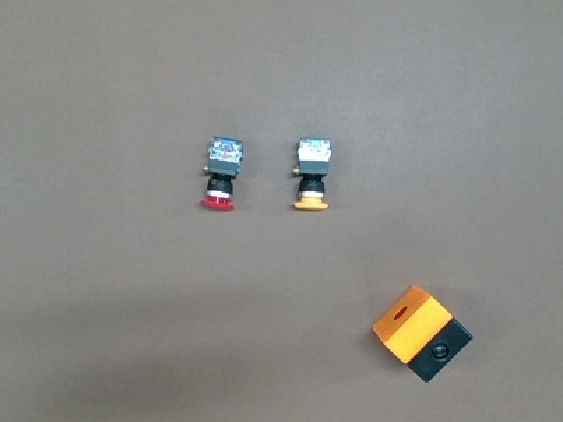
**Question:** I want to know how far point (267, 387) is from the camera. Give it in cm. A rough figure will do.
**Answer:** approximately 64 centimetres

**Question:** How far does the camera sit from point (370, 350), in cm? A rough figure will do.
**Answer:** approximately 64 centimetres

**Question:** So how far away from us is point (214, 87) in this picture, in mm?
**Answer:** approximately 626 millimetres

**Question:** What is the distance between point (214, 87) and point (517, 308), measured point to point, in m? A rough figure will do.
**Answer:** approximately 0.44 metres

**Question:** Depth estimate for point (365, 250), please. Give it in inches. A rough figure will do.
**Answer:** approximately 25 inches

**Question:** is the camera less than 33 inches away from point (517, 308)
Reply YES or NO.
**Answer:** YES

